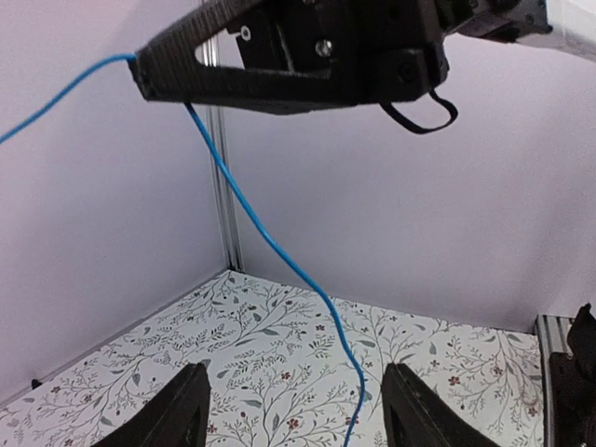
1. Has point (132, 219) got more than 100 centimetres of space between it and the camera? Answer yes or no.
No.
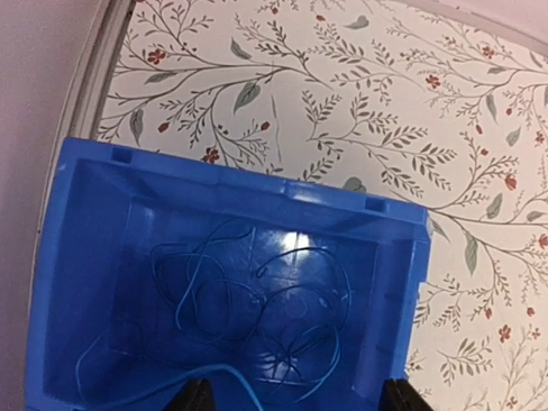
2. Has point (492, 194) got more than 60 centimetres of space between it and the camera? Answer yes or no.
No.
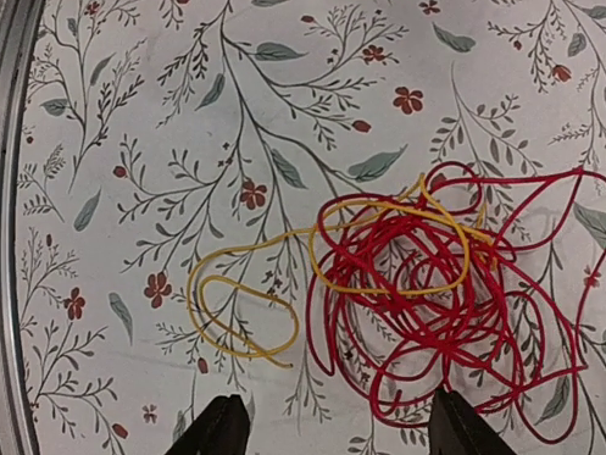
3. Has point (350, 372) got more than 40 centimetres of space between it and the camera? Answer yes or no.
No.
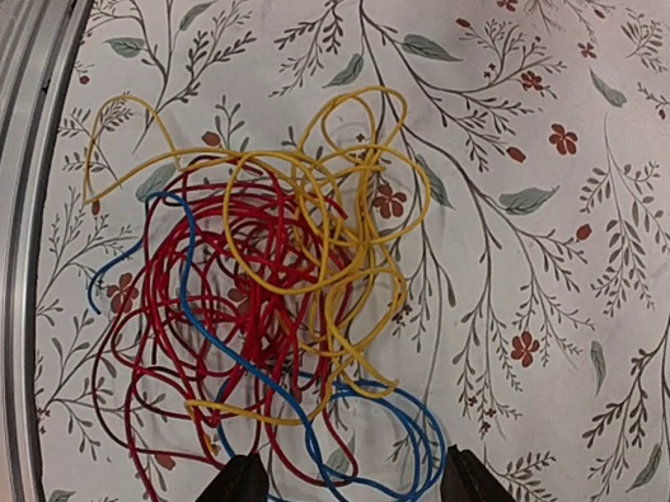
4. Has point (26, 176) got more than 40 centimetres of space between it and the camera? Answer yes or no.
No.
